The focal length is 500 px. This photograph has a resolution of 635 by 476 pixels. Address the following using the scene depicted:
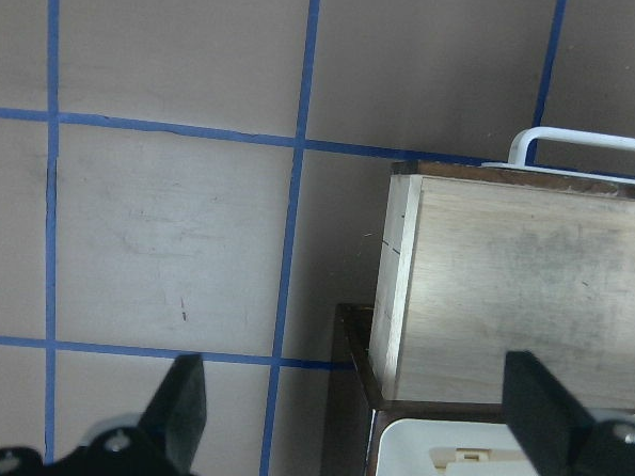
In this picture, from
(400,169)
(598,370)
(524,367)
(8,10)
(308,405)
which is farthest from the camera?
(308,405)

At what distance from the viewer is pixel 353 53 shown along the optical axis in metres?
0.483

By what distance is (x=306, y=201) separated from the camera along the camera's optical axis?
510mm

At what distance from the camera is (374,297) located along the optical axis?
0.536 metres

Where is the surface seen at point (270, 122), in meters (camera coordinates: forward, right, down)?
(0.492, -0.046, -0.114)

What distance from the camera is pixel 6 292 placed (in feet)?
1.678

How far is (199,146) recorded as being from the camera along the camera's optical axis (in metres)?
0.493

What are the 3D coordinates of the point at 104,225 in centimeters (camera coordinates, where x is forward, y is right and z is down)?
(50.3, -21.5, -1.2)

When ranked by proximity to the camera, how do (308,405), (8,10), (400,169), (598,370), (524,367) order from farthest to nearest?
(308,405) > (8,10) > (598,370) > (400,169) > (524,367)

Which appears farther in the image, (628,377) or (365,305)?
(365,305)

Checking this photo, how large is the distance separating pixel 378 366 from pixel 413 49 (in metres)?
0.303

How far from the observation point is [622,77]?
50.4 centimetres

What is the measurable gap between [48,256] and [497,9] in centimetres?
51.0

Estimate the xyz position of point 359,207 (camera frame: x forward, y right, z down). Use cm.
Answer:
(51.5, 4.3, -3.1)

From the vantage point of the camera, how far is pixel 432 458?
0.298m

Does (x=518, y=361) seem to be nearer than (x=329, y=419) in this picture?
Yes

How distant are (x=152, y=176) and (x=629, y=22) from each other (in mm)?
500

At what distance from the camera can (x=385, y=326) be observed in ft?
1.286

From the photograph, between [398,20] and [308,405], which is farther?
[308,405]

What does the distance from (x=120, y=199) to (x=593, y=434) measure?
0.479m

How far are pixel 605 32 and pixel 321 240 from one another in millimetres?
352

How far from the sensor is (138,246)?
1.672ft

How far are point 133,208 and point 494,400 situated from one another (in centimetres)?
38.3
